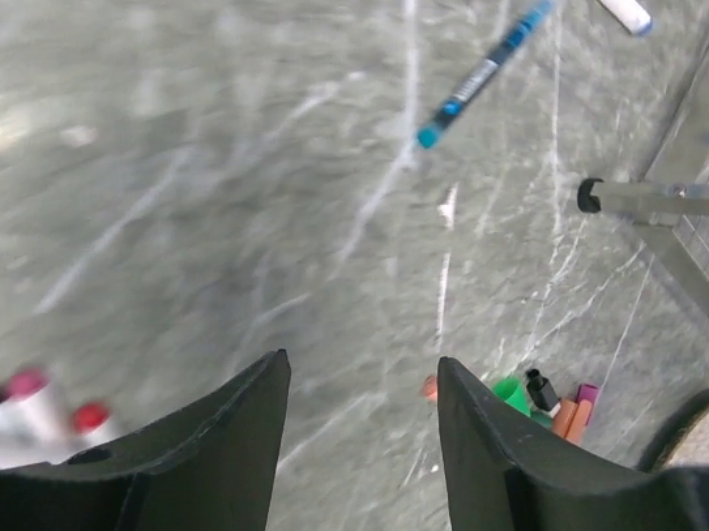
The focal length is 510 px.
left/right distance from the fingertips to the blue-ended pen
Right: 7.8 cm.

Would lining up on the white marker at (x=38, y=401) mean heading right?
No.

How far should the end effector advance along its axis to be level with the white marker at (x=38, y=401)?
0.9 cm.

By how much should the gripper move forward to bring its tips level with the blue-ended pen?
21.3 cm.

